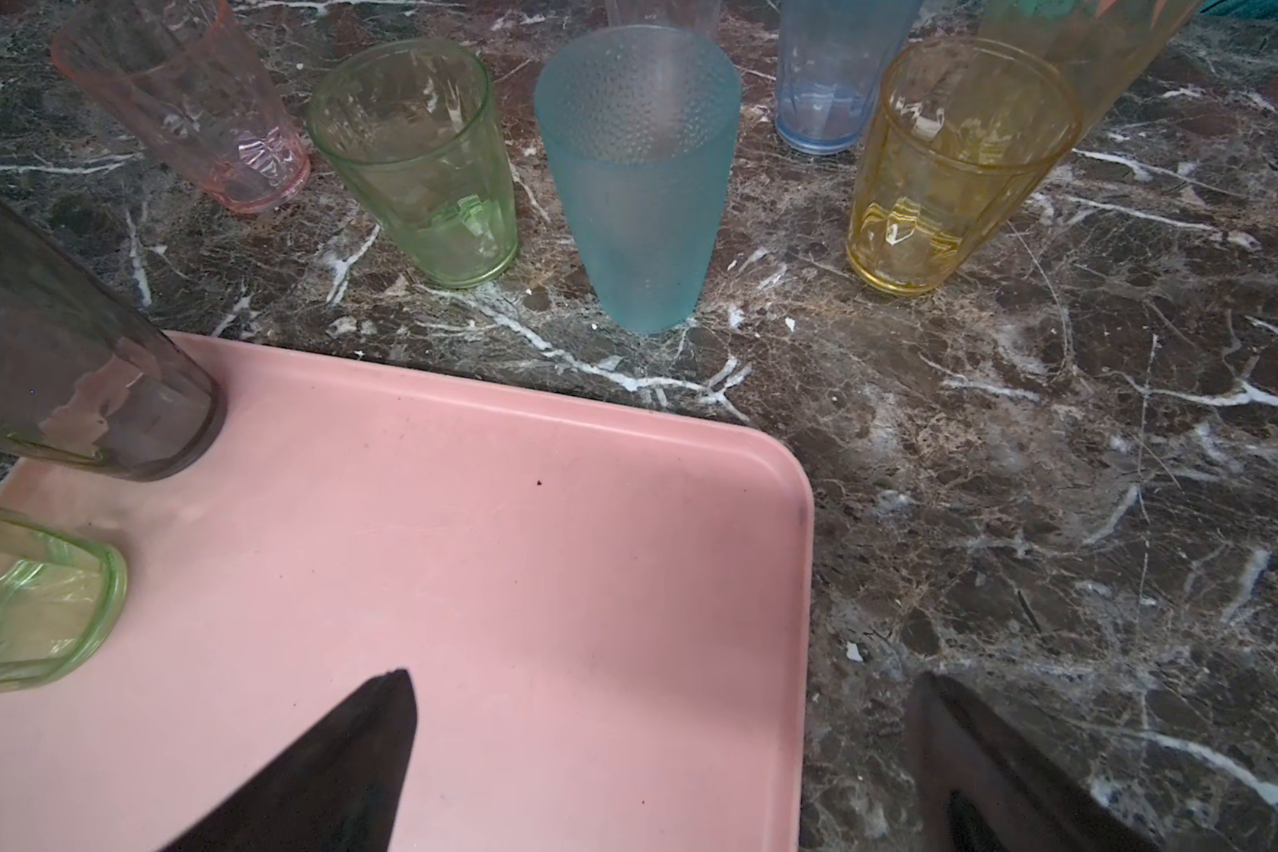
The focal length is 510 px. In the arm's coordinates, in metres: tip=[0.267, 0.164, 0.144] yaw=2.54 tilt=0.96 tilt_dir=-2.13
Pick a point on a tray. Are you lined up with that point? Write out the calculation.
Tray: at (485, 508)
Where the gripper would land if lowered straight down: (668, 703)
Error right in the image ≈ -0.086 m
Error up in the image ≈ 0.076 m
Image right, in the arm's axes = (cos(yaw), sin(yaw)) = (cos(2.54), sin(2.54)) = (-0.824, 0.566)
Image up, in the arm's axes = (-sin(yaw), cos(yaw)) = (-0.566, -0.824)
Move = error right × image right + error up × image up = -0.086 × (-0.824, 0.566) + 0.076 × (-0.566, -0.824) = (0.028, -0.111) m
Goal = tip + move = (0.267, 0.164) + (0.028, -0.111) = (0.295, 0.053) m
Length of the move = √(0.028² + (-0.111)²) = 0.114 m
Lined up (within 0.02 m)? 0.114 ≥ 0.02, so no
